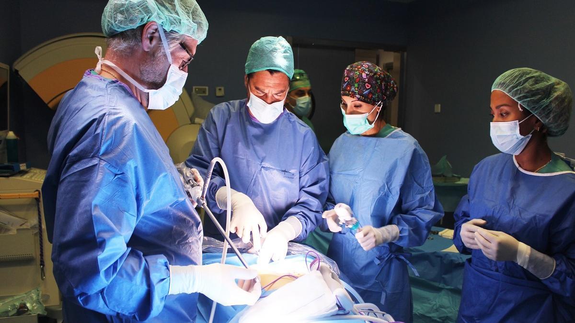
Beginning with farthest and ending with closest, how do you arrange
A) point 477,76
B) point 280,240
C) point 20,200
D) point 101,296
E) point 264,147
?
point 477,76
point 20,200
point 264,147
point 280,240
point 101,296

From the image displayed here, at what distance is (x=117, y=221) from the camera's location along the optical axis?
2.73 feet

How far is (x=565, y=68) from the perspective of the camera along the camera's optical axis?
367 centimetres

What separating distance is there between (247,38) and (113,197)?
4.19m

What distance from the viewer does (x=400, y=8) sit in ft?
18.0

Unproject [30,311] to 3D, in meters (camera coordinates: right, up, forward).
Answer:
(-1.50, -0.88, 2.38)

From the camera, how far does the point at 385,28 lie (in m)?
5.44

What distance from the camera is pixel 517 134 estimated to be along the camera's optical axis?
155cm

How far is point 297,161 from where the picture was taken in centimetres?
178

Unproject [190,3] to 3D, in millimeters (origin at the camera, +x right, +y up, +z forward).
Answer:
(-265, 431, 1113)

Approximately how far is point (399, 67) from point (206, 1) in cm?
274

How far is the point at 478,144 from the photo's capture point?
4582 mm

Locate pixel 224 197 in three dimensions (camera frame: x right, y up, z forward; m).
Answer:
(-0.25, -0.14, 1.61)

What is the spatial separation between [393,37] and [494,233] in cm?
454

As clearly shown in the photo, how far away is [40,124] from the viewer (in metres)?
4.03

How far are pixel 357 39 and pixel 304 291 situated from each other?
467cm

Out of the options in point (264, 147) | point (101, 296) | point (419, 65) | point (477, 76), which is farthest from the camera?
point (419, 65)

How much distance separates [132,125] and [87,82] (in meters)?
0.19

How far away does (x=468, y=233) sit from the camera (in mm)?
1573

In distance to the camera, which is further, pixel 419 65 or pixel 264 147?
pixel 419 65

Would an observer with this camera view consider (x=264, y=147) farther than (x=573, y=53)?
No

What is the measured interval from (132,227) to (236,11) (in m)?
4.24

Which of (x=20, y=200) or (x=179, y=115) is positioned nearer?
(x=20, y=200)
